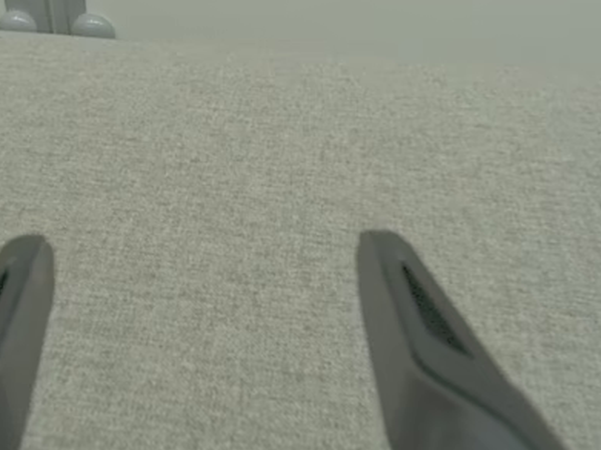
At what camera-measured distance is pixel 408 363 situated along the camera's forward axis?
8.9 cm

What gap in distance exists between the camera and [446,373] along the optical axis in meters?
0.087

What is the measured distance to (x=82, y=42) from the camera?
343 mm

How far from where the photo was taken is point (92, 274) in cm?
20.3

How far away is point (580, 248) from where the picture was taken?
9.27 inches

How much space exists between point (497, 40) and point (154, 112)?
1.448ft

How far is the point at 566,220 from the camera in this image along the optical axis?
247 mm

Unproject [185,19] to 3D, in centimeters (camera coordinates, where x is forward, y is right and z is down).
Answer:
(64.8, -9.9, -17.9)

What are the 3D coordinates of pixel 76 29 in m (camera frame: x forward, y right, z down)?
(0.655, -0.199, -0.175)

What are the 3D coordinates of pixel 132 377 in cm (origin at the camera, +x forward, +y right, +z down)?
(17.9, -4.0, 3.6)

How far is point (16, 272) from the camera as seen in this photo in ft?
0.297

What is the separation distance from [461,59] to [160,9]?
0.257 meters

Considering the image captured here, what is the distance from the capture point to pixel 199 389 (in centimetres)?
17.8

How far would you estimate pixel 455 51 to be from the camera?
65.8 cm

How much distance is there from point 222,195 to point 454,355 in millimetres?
156

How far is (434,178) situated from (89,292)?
12.0 cm
